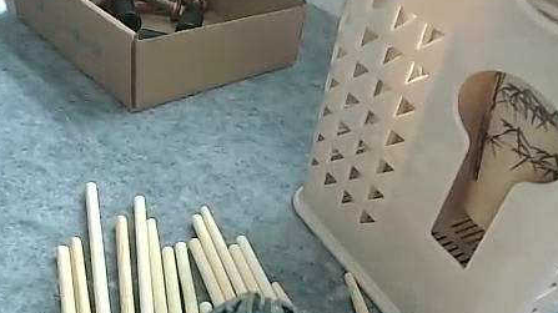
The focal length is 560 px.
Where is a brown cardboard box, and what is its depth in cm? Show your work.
Pixel: (250, 36)
Edges: (34, 29), (303, 13)
Size in the image = sqrt((303 - 34)^2 + (29 - 13)^2) = 269 px
Real size ≈ 19.1 cm
Distance = focal length * real size / size in the image = 560 * 19.1 / 269 = 39.8 cm
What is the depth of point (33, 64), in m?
0.374
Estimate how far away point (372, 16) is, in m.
0.231
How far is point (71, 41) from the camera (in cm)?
37.1
